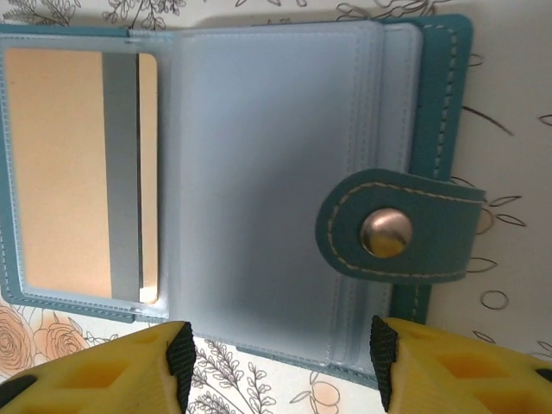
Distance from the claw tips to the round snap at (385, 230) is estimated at 4.1 cm.
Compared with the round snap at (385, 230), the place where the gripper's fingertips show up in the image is lower.
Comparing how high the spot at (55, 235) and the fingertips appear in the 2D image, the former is higher.
